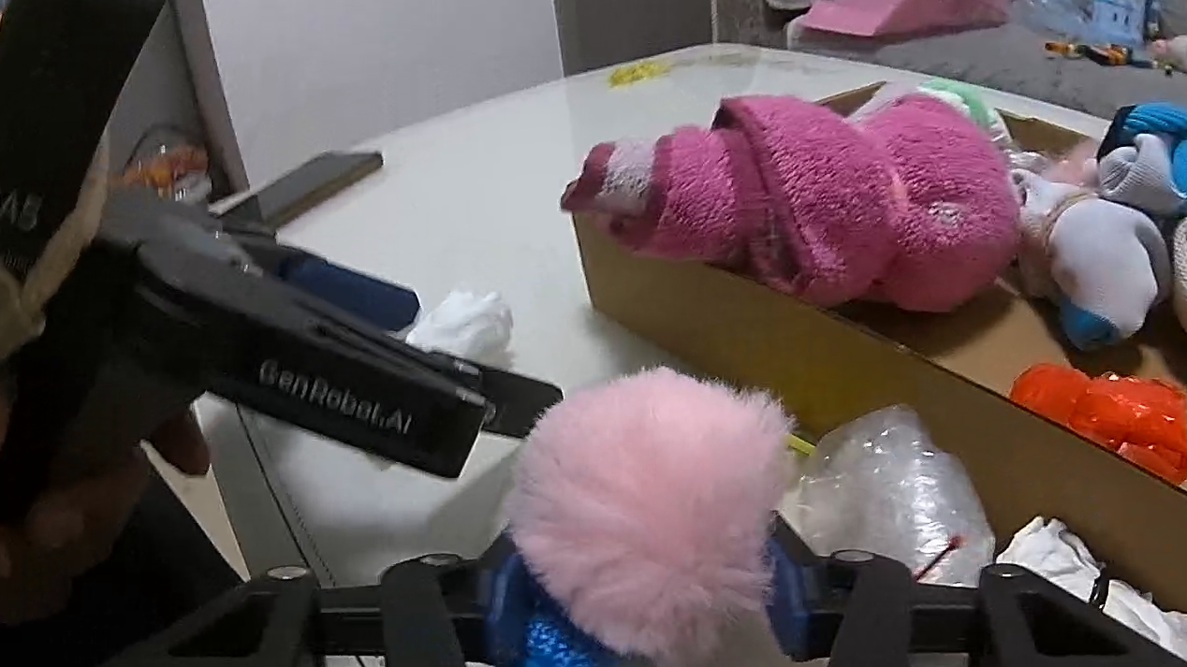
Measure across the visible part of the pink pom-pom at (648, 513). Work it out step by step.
True span: about 4.6 cm
Endpoints: (515, 478), (764, 545)
Span in the image = sqrt((764 - 515)^2 + (545 - 478)^2) = 258 px
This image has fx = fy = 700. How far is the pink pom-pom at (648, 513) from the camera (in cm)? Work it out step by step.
Depth = focal length * true span / span in the image = 700 * 4.6 / 258 = 12.5 cm
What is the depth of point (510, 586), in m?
0.102
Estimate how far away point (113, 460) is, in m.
0.142
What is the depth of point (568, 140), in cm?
47.2
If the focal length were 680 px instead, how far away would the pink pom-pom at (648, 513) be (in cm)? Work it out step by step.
Depth = focal length * true span / span in the image = 680 * 4.6 / 258 = 12.1 cm
